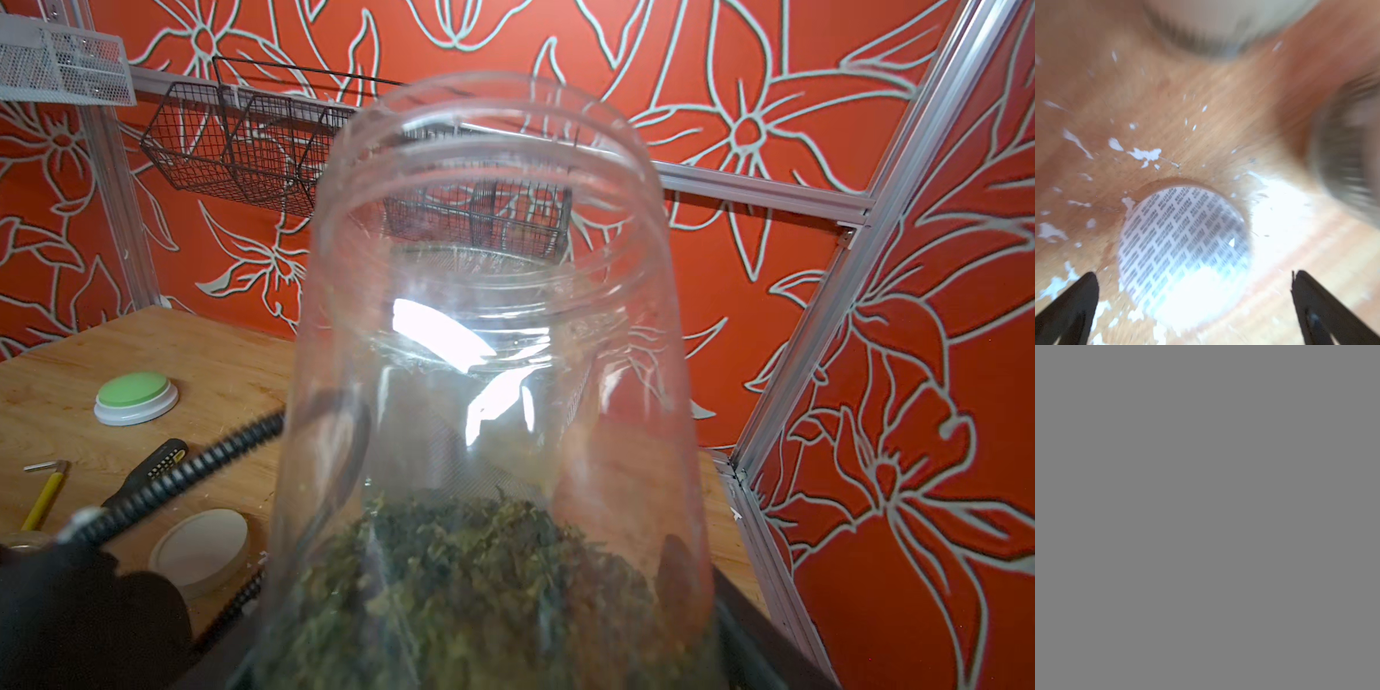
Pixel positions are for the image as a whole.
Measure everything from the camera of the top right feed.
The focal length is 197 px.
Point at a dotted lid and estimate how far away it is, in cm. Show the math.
Location: (1182, 243)
Edges: (1151, 318), (1216, 193)
Size in the image = sqrt((1216 - 1151)^2 + (318 - 193)^2) = 141 px
Actual size ≈ 8.5 cm
Distance = focal length * actual size / size in the image = 197 * 8.5 / 141 = 11.9 cm
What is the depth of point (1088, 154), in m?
0.12
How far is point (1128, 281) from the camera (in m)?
0.12
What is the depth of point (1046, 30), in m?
0.12
